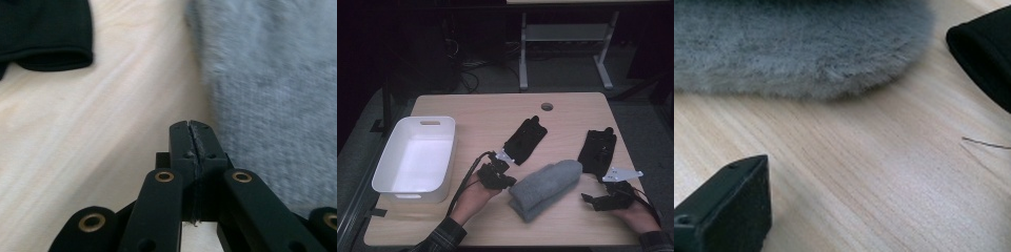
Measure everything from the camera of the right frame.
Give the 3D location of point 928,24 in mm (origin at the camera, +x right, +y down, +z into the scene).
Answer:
(36, -42, 139)

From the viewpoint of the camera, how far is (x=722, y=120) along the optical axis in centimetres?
12.6

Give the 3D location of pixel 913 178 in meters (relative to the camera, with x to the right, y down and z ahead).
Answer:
(0.024, 0.018, 0.109)

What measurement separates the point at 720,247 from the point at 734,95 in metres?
0.080

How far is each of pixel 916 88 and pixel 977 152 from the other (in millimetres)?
34

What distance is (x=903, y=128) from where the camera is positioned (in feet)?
0.392

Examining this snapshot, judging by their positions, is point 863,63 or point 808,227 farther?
point 863,63

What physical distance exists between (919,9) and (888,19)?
0.67 inches

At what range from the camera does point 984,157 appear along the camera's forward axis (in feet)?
0.364

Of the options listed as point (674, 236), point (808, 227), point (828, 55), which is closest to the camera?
point (674, 236)

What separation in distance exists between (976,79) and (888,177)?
5.4 cm

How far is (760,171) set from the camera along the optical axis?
8.0 cm

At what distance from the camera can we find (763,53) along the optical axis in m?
0.125

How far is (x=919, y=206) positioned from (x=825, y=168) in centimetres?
3.4

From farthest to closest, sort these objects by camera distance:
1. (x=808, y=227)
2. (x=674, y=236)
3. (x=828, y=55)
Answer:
(x=828, y=55), (x=808, y=227), (x=674, y=236)

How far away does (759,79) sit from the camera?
0.410 feet

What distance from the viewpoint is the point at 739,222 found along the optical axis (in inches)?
2.73

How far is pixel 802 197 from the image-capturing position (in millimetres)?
108

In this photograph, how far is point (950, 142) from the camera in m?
0.115

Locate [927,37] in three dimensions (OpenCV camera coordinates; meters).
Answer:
(0.034, -0.036, 0.135)

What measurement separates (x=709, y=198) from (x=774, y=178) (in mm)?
48

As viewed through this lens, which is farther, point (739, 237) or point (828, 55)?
point (828, 55)

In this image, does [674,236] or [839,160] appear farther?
[839,160]
